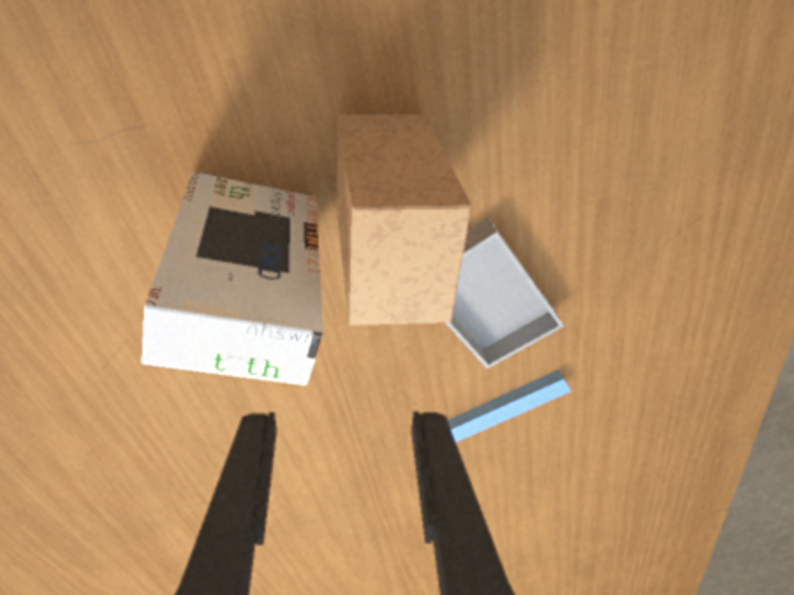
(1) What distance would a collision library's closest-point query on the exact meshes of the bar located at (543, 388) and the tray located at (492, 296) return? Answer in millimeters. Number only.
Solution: 45
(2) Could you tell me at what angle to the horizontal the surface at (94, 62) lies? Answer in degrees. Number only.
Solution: 0
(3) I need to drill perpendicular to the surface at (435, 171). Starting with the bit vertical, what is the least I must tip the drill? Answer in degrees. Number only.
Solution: 90
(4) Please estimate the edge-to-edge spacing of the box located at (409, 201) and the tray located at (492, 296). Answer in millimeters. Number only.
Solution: 26
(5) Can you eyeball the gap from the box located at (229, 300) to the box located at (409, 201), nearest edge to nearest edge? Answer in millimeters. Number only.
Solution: 10
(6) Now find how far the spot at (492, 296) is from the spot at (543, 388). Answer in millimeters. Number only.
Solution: 80
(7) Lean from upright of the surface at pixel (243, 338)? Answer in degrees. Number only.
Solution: 90
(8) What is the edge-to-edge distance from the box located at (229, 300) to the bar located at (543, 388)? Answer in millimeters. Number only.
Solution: 166
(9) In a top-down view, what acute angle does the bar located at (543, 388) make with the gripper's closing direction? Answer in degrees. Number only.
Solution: 33
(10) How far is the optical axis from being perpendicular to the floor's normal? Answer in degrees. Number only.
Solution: 51
